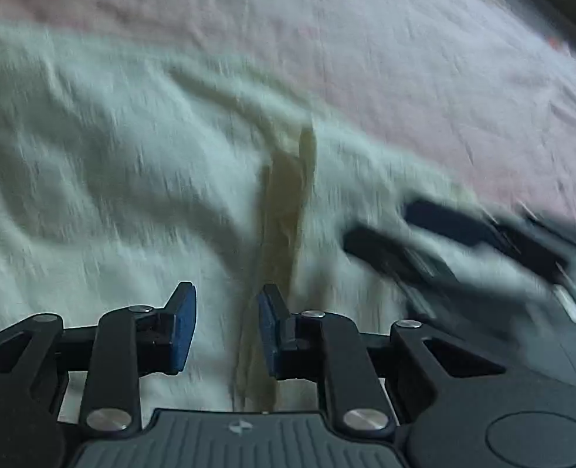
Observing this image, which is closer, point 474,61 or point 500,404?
point 500,404

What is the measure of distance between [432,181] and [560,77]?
2.021 feet

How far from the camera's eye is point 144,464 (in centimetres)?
5.4

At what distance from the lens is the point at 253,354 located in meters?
0.198

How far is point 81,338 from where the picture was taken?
9.1 cm

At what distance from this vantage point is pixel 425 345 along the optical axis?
9.6cm

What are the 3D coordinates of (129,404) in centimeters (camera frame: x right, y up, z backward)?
(-2.6, -2.9, -6.7)

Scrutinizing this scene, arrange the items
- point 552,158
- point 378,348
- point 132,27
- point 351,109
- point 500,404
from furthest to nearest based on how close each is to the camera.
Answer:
point 552,158 → point 351,109 → point 132,27 → point 378,348 → point 500,404

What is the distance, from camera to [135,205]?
0.618 ft

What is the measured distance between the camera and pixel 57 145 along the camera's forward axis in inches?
6.87

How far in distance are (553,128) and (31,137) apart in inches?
23.66

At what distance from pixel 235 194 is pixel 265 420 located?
0.520 ft

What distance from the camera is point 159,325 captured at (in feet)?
0.342

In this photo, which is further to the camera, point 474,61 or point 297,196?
point 474,61

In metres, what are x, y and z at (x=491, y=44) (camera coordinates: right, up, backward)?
(0.307, 0.270, -0.560)

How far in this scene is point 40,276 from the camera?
0.158 metres

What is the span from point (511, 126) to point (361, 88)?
22.5cm

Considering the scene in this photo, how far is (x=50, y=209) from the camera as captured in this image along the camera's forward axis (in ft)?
0.555

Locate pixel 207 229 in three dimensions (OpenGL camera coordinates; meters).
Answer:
(-0.037, 0.002, -0.203)

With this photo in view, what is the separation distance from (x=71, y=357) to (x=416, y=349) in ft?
0.249

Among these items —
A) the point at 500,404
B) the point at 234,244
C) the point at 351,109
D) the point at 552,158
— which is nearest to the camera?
the point at 500,404

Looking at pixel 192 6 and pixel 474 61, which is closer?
pixel 192 6

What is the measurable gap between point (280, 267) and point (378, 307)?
0.057 metres
